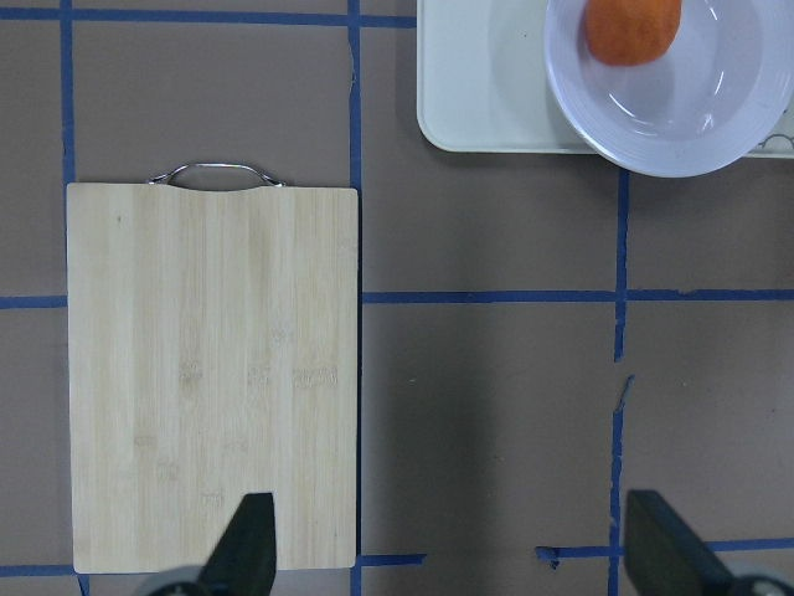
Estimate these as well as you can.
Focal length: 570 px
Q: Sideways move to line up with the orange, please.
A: Roughly 17.2cm to the right.
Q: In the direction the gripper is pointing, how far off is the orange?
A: 32.5cm along the approach axis.
